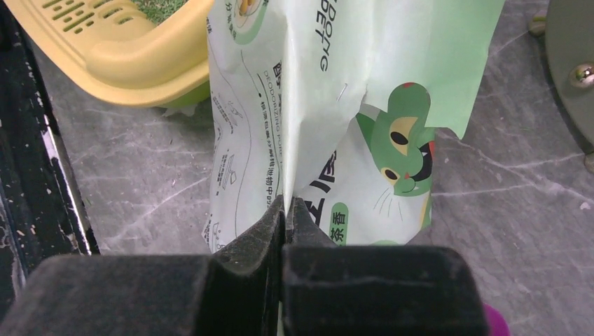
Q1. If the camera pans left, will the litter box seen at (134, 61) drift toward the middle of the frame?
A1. yes

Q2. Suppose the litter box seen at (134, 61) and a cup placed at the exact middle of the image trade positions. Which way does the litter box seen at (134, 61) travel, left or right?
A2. right

